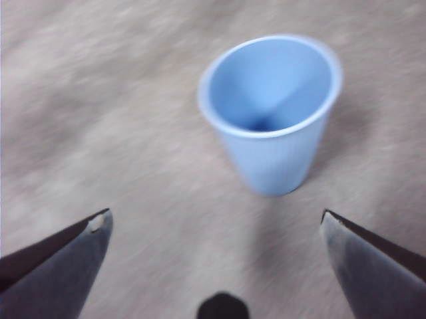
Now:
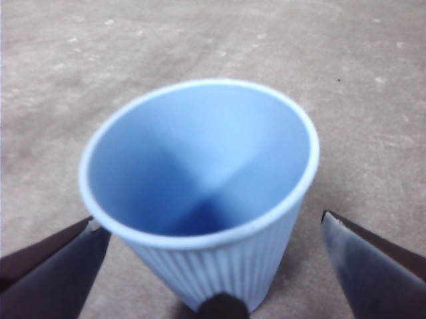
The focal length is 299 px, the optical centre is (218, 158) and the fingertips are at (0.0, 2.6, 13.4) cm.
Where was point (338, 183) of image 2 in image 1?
[360, 105]
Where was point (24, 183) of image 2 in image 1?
[126, 113]
